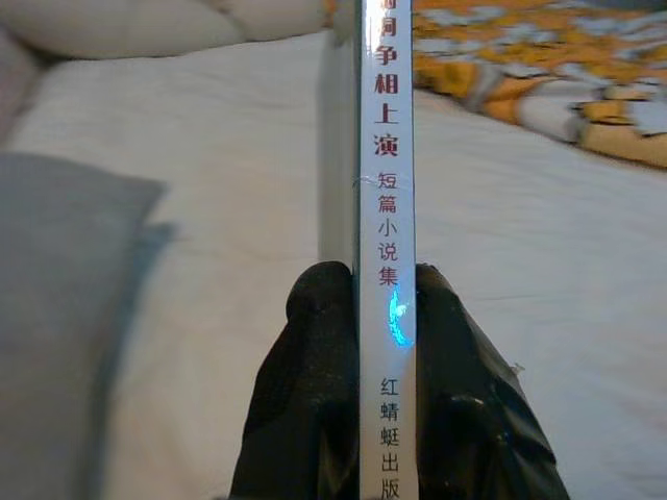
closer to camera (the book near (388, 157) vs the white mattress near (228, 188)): the book
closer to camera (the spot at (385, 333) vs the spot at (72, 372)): the spot at (385, 333)
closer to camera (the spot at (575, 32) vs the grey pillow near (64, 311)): the grey pillow near (64, 311)
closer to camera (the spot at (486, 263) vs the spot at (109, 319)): the spot at (109, 319)
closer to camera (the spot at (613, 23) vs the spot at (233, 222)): the spot at (233, 222)
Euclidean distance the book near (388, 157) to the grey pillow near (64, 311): 25 cm
